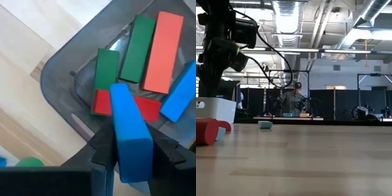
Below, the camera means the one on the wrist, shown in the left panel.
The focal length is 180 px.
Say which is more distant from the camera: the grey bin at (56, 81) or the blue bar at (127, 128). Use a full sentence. Seen from the camera, of the grey bin at (56, 81) and the blue bar at (127, 128) the further one is the grey bin.
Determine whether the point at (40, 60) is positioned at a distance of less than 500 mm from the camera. yes
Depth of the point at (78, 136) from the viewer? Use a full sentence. The camera's distance to the point at (78, 136) comes out to 220 mm.
